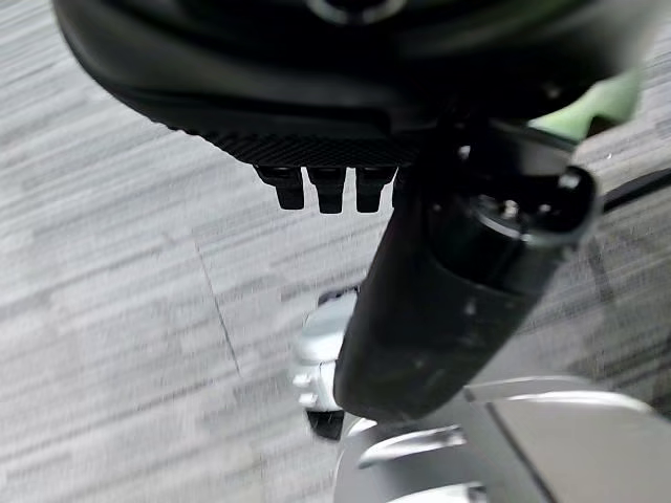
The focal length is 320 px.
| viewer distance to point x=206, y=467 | 57.3 cm |
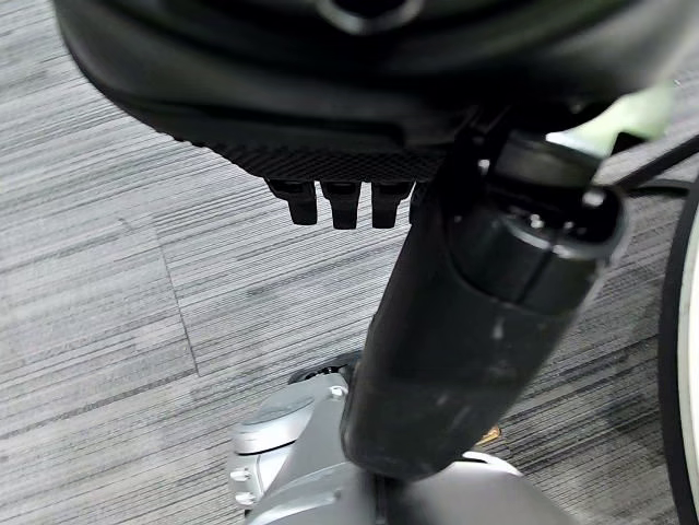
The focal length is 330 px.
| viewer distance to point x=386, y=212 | 15.1 cm |
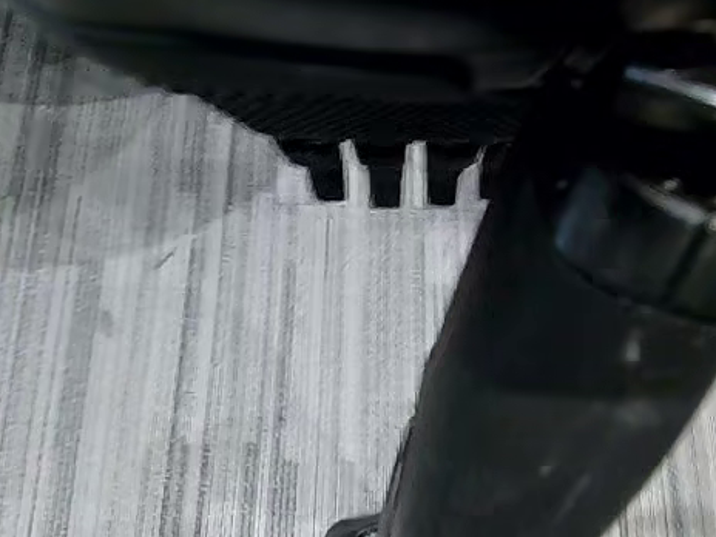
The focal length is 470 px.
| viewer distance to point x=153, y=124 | 70.3 cm |
